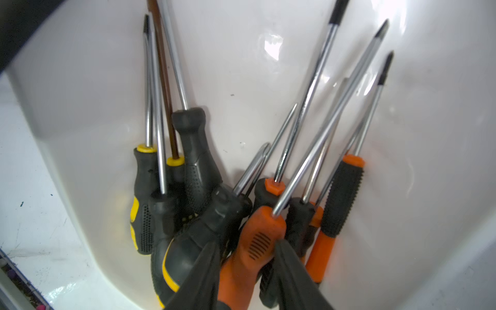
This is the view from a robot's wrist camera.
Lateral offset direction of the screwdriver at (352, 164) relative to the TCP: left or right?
right

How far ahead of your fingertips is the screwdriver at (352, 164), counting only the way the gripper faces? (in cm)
2.1

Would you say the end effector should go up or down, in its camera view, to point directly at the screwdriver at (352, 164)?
up

